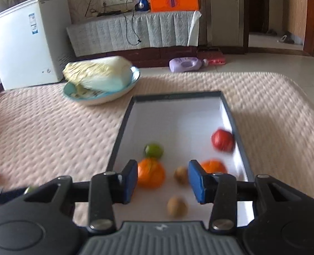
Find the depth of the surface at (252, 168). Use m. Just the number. 0.271
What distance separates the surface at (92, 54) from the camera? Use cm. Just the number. 182.1
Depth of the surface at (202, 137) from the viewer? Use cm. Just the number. 33.8
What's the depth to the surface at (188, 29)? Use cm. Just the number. 156.0
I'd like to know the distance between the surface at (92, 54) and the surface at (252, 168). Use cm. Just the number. 187.5
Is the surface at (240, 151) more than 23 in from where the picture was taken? no
